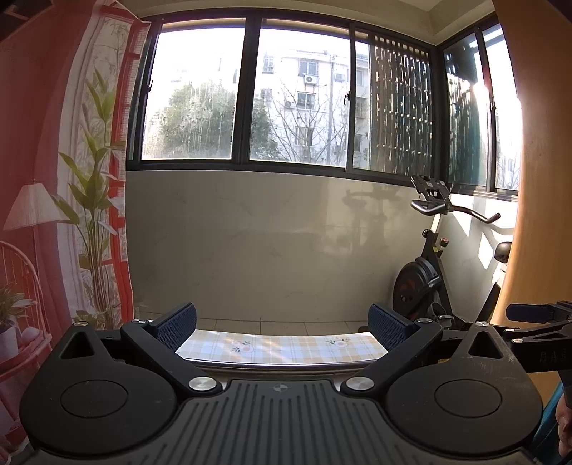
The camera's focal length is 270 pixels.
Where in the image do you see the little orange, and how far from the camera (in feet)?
not in frame
